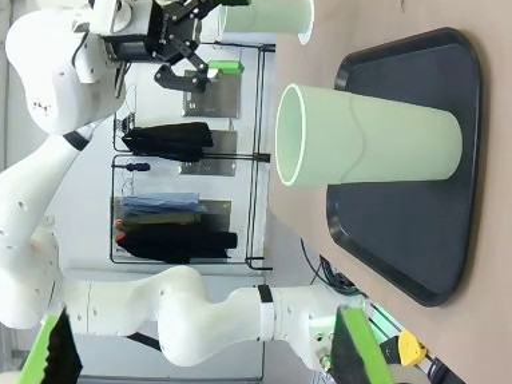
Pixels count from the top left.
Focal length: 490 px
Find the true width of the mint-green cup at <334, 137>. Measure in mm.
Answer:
72
